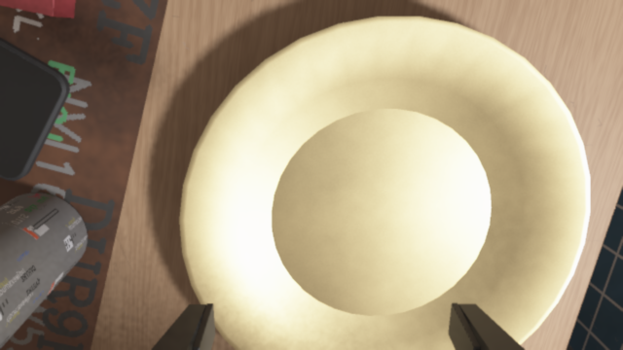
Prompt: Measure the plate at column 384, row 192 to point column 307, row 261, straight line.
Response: 2.6 inches

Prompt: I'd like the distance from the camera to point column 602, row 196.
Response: 12.4 inches

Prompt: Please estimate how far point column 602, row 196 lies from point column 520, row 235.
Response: 2.4 inches

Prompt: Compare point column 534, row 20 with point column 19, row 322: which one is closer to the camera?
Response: Point column 19, row 322

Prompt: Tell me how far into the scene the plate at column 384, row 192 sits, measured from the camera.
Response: 11.8 inches

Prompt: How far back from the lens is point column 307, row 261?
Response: 12.3 inches

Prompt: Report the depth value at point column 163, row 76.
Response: 10.9 inches

